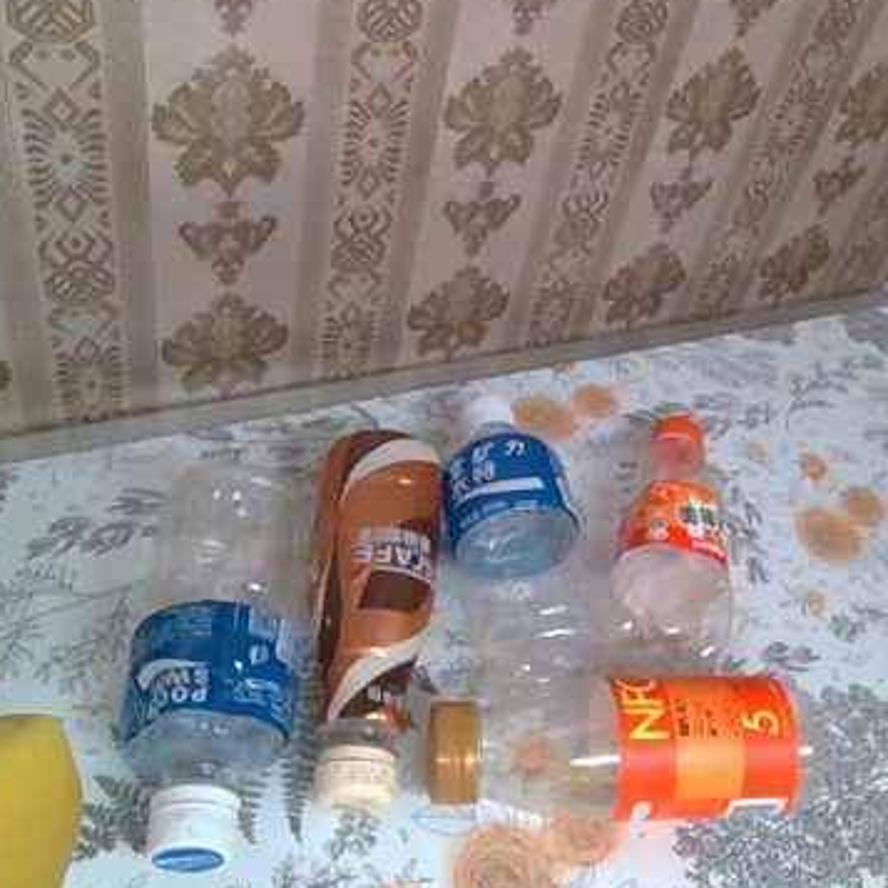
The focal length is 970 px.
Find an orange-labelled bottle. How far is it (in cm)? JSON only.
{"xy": [642, 744], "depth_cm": 38.2}
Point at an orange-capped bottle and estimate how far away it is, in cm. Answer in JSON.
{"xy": [672, 550], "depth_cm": 45.9}
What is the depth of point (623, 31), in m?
0.507
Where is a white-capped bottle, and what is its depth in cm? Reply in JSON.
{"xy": [205, 675], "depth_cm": 35.3}
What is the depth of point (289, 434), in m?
0.528
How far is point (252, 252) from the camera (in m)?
0.498
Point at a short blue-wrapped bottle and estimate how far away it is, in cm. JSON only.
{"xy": [508, 501], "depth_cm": 45.0}
